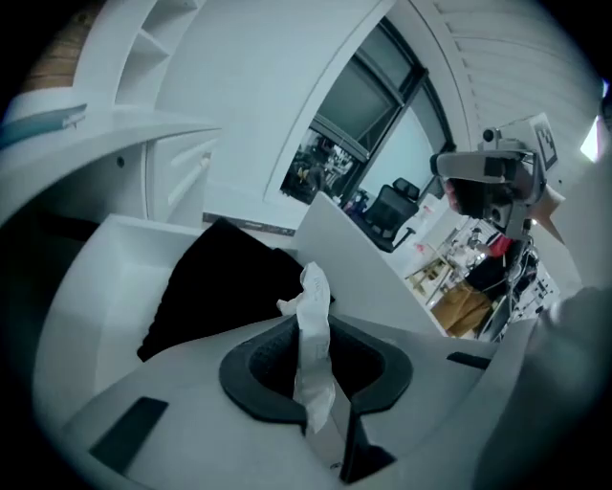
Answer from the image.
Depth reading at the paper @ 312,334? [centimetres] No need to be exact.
9 centimeters
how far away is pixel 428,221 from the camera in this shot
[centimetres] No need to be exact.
233 centimeters
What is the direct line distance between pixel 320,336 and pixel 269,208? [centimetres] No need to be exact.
126 centimeters
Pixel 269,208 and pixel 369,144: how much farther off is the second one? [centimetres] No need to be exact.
29 centimeters
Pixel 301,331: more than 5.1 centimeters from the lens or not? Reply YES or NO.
YES
